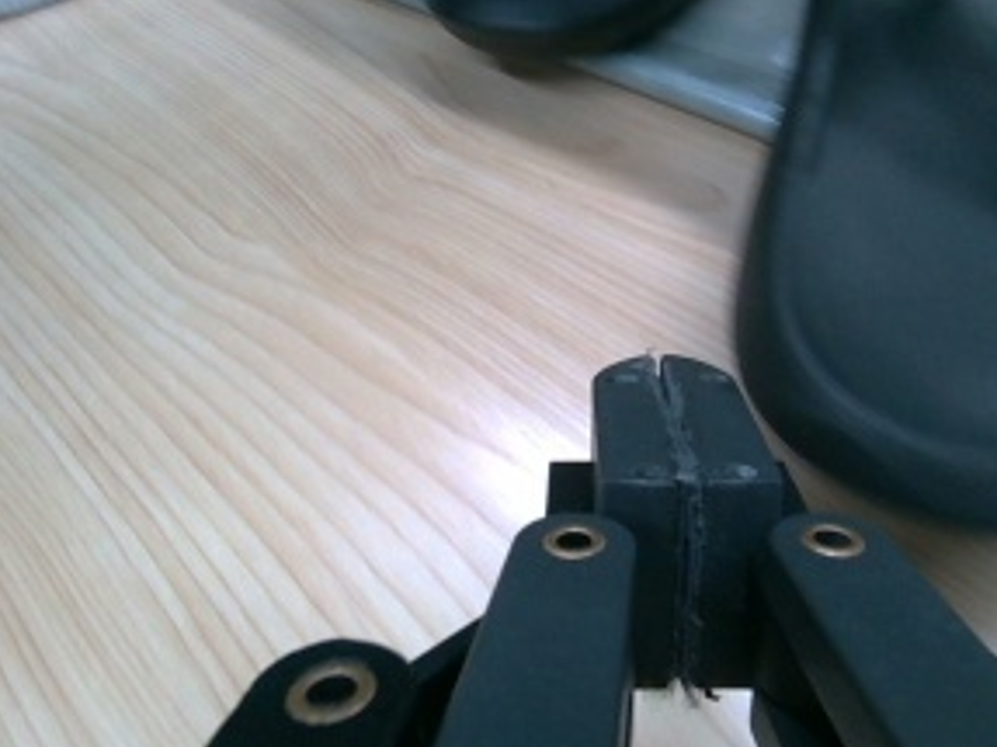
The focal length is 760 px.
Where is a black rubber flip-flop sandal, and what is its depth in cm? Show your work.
Pixel: (522, 8)
Edge pixels: (432, 12), (679, 12)
Size in the image = 679 - 432 = 247 px
True size ~ 8.0 cm
Distance from the camera = focal length * true size / size in the image = 760 * 8.0 / 247 = 24.6 cm
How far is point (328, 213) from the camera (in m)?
0.237
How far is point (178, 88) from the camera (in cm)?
29.4
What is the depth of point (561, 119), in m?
0.247
